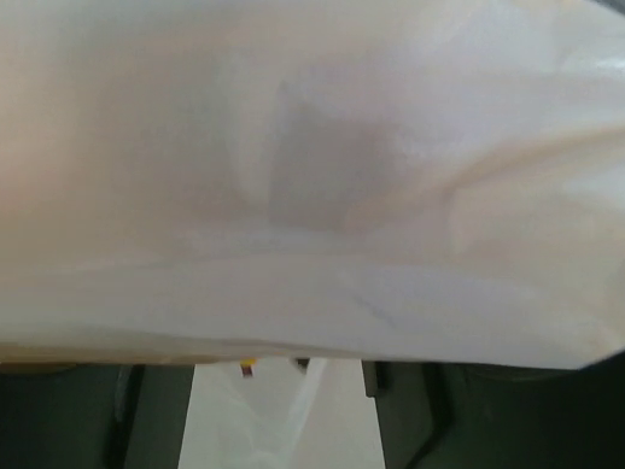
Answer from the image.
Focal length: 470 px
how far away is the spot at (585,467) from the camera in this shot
4.4 cm.

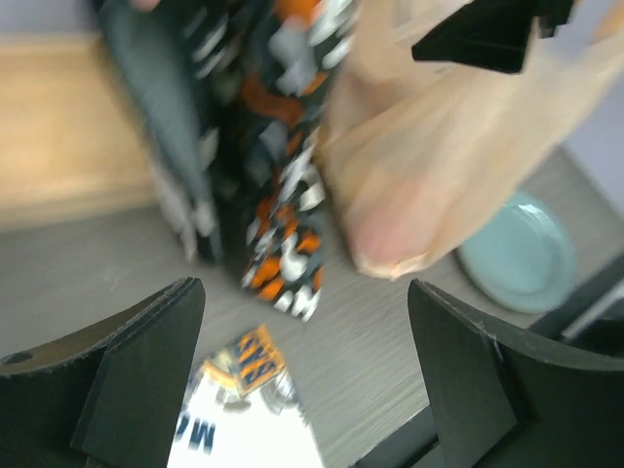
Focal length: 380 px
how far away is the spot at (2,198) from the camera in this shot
41.6 cm.

